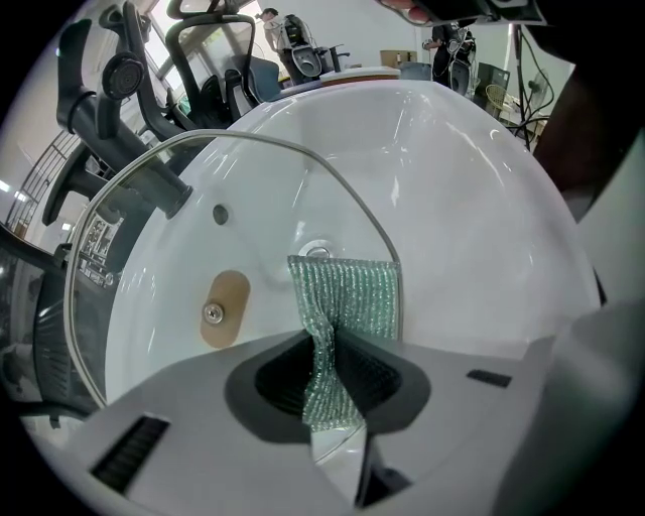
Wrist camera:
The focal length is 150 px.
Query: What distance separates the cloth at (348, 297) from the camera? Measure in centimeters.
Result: 11.1
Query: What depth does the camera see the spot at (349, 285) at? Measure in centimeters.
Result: 11.2
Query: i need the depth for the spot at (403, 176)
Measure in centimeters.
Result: 20.4
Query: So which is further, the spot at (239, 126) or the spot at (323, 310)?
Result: spot at (239, 126)
